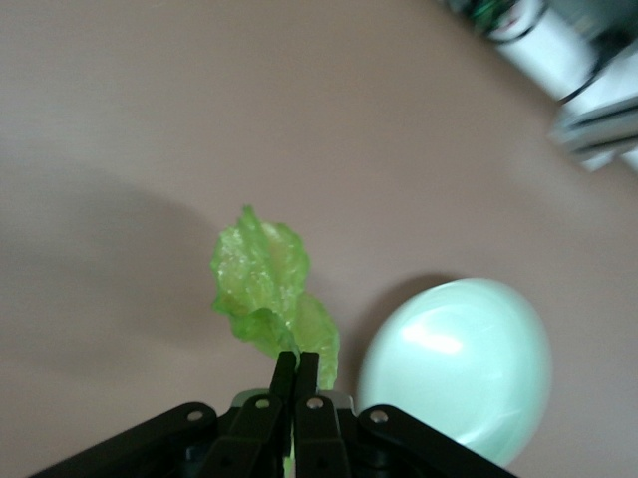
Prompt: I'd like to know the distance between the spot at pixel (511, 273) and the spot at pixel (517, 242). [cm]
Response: 3.4

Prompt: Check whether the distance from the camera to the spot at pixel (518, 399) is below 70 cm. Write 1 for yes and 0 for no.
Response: 1

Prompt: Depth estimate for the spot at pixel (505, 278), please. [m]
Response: 0.407

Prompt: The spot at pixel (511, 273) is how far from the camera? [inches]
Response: 16.1

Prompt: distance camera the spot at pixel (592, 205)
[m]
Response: 0.443

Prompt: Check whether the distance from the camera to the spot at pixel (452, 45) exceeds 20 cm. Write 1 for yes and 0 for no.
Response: 1

